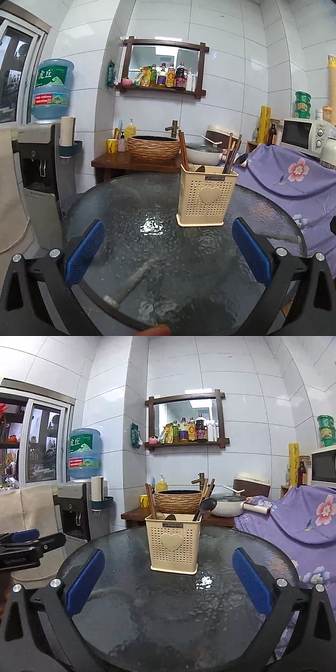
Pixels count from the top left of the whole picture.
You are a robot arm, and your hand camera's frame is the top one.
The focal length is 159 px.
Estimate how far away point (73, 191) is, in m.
1.013
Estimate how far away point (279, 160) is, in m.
0.924
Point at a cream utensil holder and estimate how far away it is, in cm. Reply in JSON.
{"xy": [206, 199], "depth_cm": 39.0}
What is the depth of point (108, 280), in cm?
22.2
